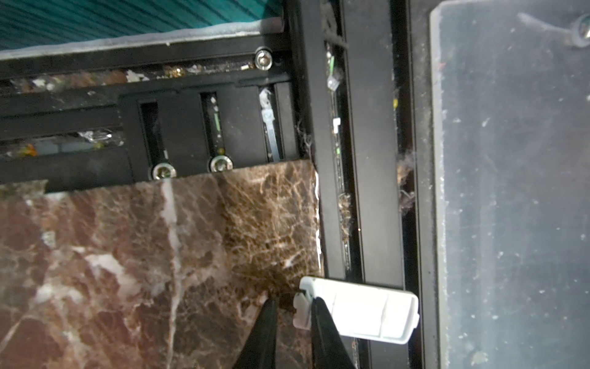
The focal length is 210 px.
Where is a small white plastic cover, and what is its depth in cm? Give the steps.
Position in the image: (373, 313)
Endpoints: (293, 301), (419, 320)
Size in the image = sqrt((419 - 293)^2 + (320 - 301)^2) = 127 px
Real size: about 6.5 cm
Distance = focal length * real size / size in the image = 210 * 6.5 / 127 = 10.7 cm
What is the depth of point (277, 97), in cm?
10.8
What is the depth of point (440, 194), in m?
0.101
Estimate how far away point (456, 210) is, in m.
0.102
